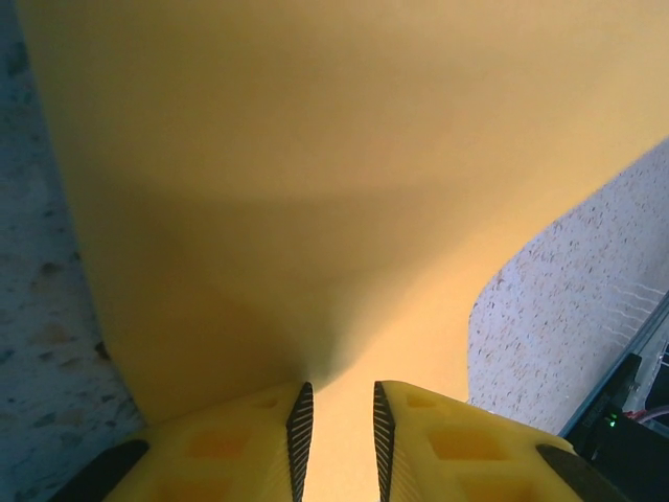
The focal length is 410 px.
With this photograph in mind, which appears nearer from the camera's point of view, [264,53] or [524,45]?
[264,53]

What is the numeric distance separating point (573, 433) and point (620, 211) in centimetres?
21.0

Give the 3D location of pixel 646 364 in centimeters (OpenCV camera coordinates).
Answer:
(38.0, 13.9, 49.0)

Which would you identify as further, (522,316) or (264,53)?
(522,316)

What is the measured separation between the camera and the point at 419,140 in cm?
9.4

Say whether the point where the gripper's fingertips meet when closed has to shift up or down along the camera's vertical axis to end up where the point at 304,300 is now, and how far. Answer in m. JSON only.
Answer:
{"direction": "up", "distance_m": 0.024}

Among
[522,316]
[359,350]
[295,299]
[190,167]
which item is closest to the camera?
[190,167]

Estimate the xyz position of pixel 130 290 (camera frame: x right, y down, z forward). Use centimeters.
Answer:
(-3.1, 0.6, 6.1)

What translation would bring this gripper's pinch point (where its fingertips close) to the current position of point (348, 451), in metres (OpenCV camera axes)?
(0.003, 0.024, 0.024)

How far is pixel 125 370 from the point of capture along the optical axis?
6.3 cm

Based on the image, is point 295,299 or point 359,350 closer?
point 295,299

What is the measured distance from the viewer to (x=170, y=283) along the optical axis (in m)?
0.065

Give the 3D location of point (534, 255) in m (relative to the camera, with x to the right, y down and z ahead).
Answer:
(0.077, 0.002, 0.156)

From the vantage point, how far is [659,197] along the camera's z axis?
26.3cm

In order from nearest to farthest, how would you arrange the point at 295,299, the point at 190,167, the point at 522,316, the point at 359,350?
the point at 190,167 → the point at 295,299 → the point at 359,350 → the point at 522,316

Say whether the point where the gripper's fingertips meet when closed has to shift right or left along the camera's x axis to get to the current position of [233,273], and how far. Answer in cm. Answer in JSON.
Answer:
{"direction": "left", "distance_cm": 1.9}

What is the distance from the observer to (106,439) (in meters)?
0.065

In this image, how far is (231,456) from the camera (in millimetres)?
60

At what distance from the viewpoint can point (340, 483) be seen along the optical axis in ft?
0.392

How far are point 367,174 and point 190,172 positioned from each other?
38 mm

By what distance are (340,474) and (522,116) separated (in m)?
0.119

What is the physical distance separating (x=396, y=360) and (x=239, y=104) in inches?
3.28

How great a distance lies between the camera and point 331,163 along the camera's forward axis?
0.079 meters

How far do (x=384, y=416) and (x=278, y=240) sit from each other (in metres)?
0.039

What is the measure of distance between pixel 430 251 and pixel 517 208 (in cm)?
4.8

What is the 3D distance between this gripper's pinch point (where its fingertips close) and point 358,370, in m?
0.015

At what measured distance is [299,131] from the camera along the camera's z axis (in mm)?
73
